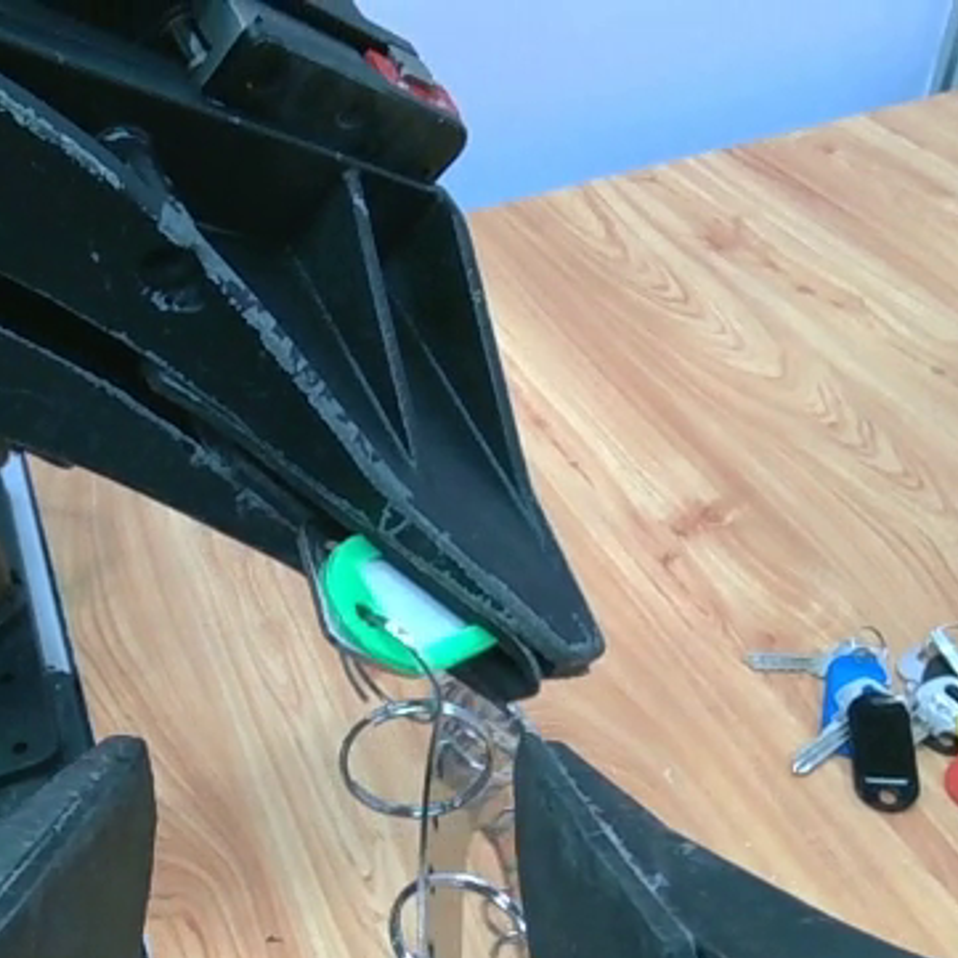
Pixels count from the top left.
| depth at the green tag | 153 mm |
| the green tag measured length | 23 mm |
